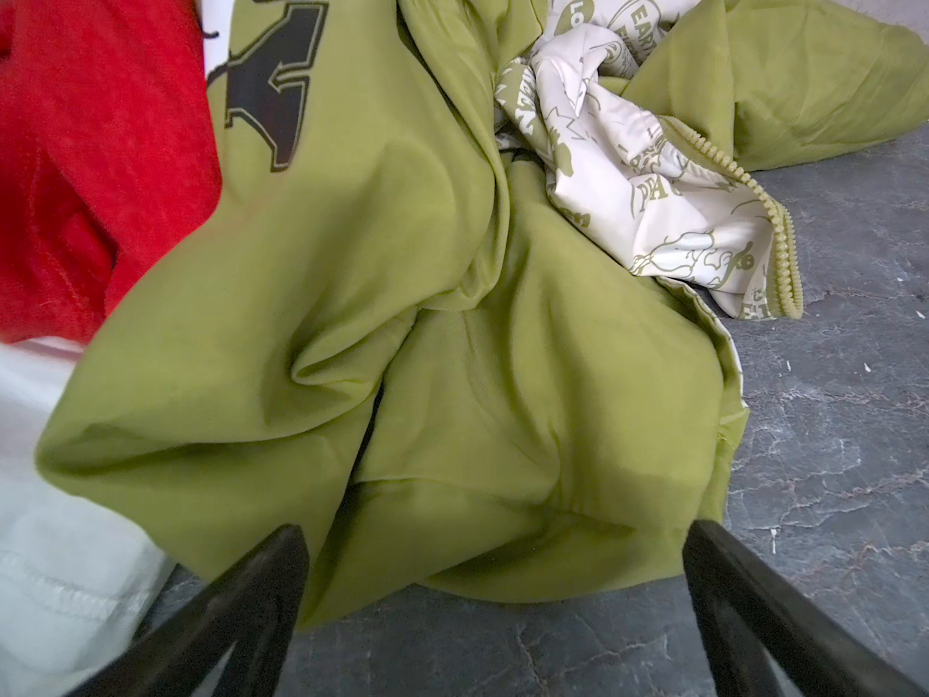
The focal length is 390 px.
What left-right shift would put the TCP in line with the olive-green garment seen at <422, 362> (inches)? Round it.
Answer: Laterally, the olive-green garment seen at <422, 362> lies away from the gripper tips by 1in to the left.
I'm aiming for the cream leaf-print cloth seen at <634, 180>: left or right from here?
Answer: The side of the gripper that the cream leaf-print cloth seen at <634, 180> is on is the right.
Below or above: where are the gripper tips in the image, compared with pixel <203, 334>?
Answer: In the image, the gripper tips are below pixel <203, 334>.
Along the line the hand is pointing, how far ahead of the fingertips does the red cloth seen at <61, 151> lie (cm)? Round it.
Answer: Looking down the gripper's axis, the fingertips are behind the red cloth seen at <61, 151> by 6cm.
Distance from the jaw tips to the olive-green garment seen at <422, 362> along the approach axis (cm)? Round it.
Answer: Moving straight along its axis, the tool tip reaches the level of the olive-green garment seen at <422, 362> after 7cm.
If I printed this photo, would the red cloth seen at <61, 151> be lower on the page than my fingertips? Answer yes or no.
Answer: No.
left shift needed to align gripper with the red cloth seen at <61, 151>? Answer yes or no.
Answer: yes
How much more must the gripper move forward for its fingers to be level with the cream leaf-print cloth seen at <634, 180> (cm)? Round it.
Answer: Depth-wise, along the approach, the cream leaf-print cloth seen at <634, 180> lies in front of the fingers by 12cm.
